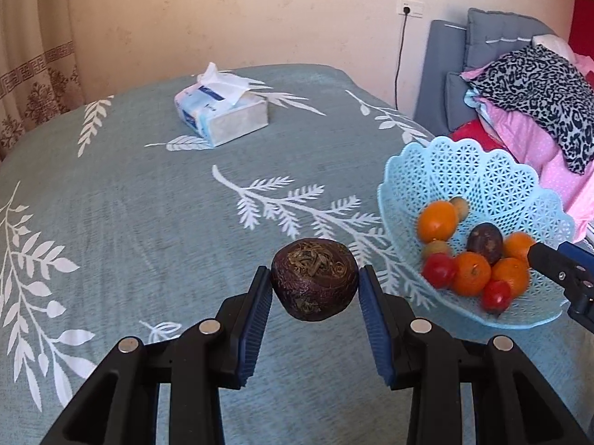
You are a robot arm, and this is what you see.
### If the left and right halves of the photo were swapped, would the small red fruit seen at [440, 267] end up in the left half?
Yes

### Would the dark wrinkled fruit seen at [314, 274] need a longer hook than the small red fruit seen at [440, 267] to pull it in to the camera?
No

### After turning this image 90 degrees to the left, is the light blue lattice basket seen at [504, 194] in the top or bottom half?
Top

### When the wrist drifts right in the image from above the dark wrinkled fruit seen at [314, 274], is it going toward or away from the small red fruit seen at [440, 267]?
Toward

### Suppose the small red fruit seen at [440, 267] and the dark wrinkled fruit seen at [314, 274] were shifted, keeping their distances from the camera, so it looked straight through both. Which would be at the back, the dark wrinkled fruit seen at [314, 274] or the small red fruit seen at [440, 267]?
The small red fruit

